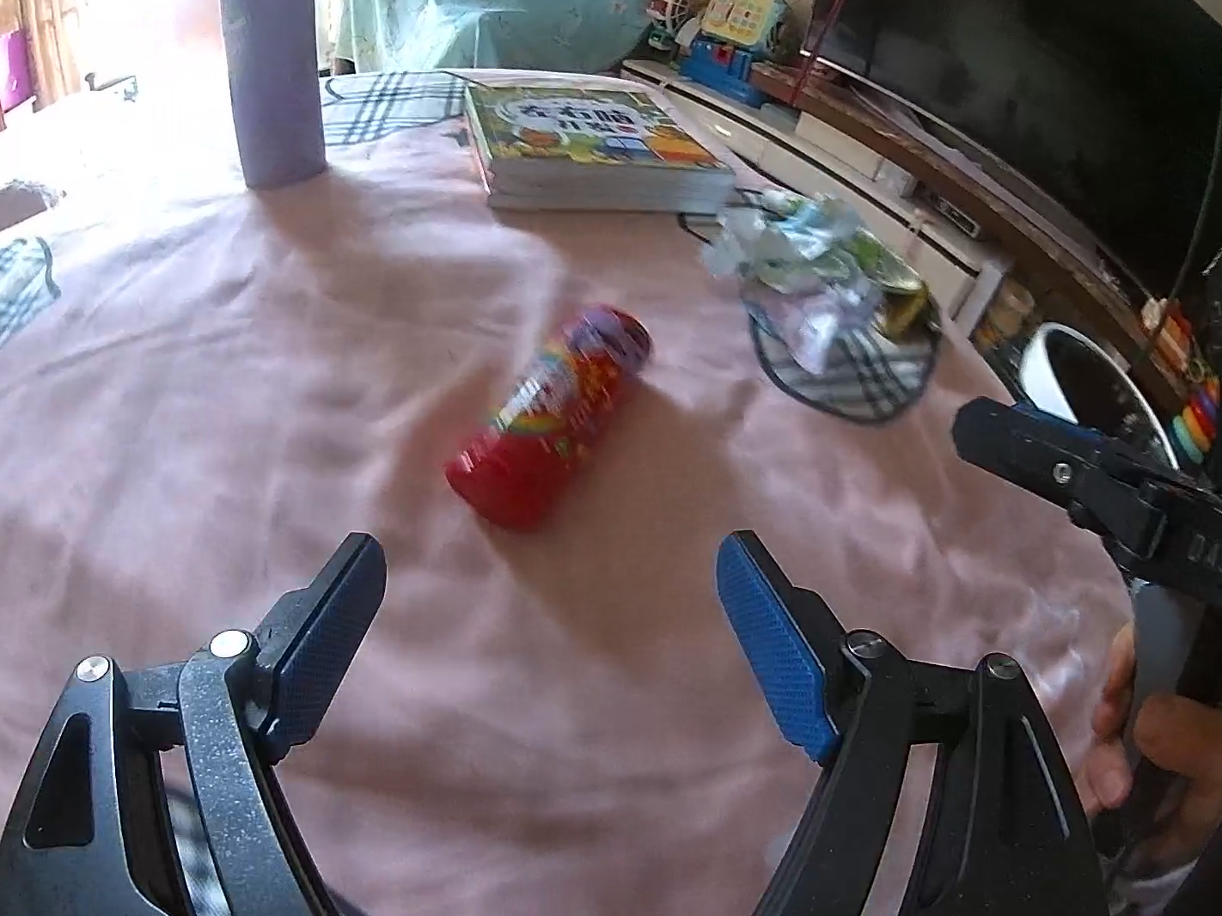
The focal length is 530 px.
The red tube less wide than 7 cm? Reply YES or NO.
YES
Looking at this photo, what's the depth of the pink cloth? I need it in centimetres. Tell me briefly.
It's 18.6 cm away.
